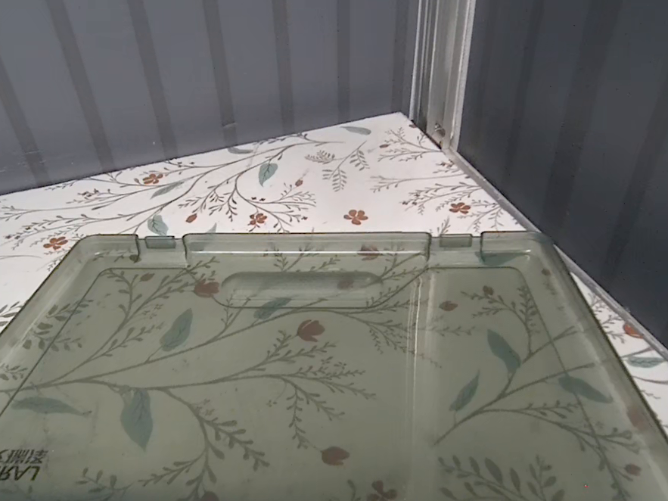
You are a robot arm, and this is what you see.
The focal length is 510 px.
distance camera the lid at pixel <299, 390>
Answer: 10.0 inches.
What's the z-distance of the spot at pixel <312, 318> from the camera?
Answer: 11.5 inches.
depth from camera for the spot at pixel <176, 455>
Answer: 9.0 inches.
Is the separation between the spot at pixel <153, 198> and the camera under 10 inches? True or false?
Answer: False.
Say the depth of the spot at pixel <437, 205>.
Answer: 14.7 inches.
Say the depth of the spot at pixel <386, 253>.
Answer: 13.2 inches.
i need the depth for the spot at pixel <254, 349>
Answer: 10.8 inches.
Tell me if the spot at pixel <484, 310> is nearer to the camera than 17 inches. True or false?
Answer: True.
